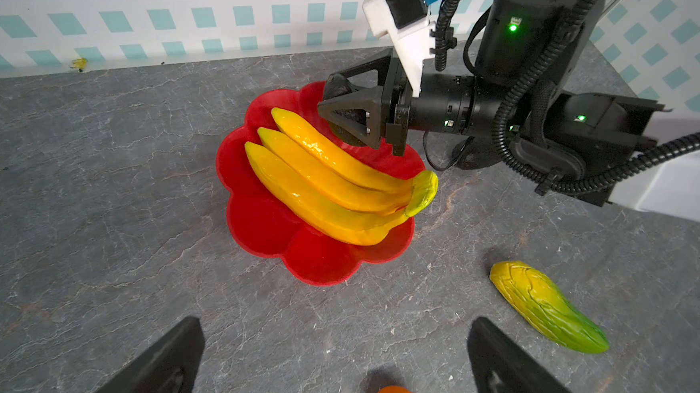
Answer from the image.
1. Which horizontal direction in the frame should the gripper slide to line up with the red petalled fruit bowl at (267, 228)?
left
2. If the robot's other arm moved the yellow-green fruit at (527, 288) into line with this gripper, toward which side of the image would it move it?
left
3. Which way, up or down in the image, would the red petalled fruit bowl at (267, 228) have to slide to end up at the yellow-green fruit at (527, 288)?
down
